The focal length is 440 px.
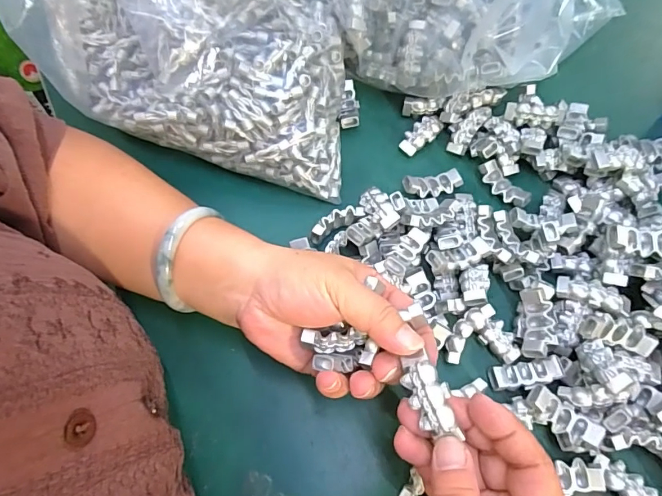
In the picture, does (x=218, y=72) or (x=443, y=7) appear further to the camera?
(x=443, y=7)

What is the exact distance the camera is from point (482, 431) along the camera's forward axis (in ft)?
0.70

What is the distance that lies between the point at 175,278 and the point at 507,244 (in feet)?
0.76

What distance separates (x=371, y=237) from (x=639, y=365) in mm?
201

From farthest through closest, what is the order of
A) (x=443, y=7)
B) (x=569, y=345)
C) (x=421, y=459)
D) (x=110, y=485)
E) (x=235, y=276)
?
1. (x=443, y=7)
2. (x=569, y=345)
3. (x=235, y=276)
4. (x=421, y=459)
5. (x=110, y=485)

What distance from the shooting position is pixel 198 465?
28.1 centimetres

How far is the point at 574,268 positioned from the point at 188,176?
0.31 meters

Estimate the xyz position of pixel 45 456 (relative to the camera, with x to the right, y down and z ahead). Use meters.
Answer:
(-0.110, 0.081, 0.169)

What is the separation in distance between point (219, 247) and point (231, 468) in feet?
0.47

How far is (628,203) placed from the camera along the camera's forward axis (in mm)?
346

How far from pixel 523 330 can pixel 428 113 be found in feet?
0.65

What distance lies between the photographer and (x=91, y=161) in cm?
28.5

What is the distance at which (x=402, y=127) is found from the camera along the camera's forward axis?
0.39 meters

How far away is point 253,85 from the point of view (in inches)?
12.18

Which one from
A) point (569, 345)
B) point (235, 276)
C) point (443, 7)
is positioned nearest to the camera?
point (235, 276)

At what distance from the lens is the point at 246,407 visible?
0.974 feet

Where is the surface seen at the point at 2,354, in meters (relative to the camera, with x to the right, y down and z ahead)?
(-0.124, 0.040, 0.165)

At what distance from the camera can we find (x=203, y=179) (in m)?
0.36

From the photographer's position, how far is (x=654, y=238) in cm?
30.0

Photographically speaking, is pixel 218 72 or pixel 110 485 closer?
pixel 110 485

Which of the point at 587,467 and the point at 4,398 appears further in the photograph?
the point at 587,467

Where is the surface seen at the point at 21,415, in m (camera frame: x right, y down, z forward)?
(-0.115, 0.062, 0.162)

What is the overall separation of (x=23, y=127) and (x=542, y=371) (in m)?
0.36
